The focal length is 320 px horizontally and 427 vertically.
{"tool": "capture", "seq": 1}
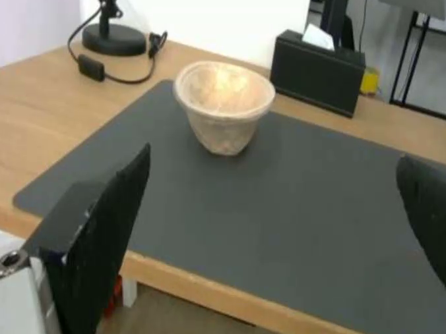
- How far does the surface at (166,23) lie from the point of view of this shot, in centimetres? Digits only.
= 94.7
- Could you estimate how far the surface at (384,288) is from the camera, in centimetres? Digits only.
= 33.2
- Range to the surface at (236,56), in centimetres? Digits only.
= 91.5
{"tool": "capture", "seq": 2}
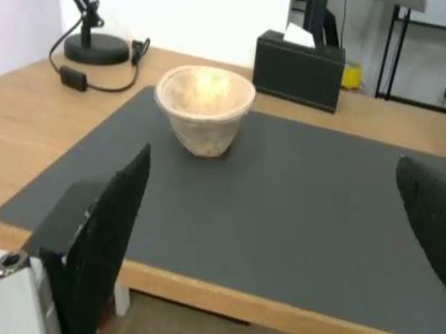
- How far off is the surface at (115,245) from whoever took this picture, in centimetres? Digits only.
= 11.0
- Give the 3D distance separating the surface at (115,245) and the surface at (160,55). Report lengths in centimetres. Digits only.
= 82.8
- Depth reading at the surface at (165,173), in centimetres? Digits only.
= 45.3
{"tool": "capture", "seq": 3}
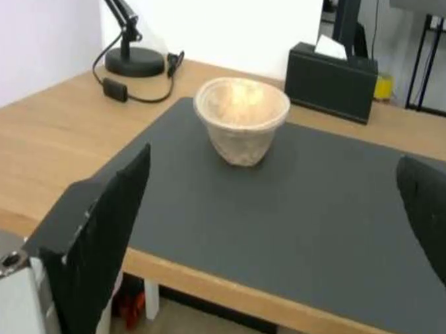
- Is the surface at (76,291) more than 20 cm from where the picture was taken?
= No
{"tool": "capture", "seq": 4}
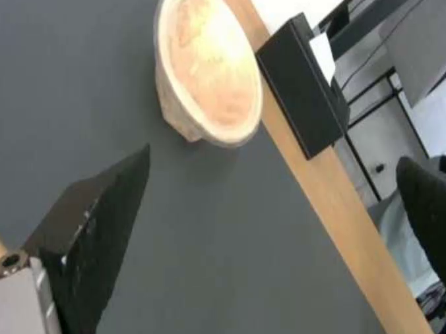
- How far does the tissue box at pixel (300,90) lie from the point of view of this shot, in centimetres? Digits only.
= 61.0
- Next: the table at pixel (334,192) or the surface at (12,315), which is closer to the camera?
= surface at (12,315)
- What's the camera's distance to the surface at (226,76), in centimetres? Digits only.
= 43.4
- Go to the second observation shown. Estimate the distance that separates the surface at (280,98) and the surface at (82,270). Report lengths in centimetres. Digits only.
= 68.0
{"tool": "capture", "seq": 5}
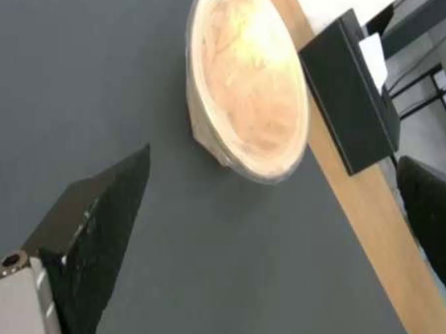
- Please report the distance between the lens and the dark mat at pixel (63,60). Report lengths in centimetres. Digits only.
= 25.0
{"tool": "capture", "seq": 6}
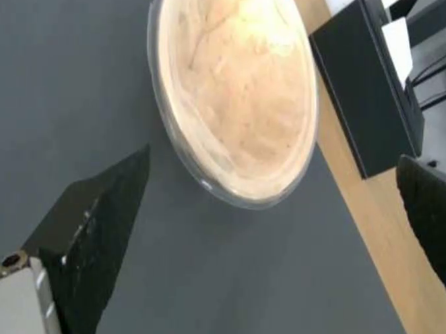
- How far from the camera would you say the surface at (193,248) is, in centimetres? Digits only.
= 24.9
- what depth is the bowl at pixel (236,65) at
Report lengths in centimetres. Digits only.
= 29.6
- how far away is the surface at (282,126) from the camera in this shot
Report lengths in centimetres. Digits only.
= 27.9
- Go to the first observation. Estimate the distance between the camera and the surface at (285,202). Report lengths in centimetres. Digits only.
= 42.2
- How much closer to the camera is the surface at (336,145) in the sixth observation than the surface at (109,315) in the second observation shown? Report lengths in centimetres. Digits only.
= 78.4
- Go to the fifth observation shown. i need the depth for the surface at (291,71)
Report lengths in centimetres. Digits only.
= 37.5
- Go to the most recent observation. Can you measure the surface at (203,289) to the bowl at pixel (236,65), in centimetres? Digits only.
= 15.3
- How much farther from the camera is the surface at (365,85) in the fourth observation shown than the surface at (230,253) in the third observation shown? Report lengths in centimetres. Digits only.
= 244.3
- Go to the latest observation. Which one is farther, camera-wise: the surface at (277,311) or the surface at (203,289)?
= surface at (277,311)
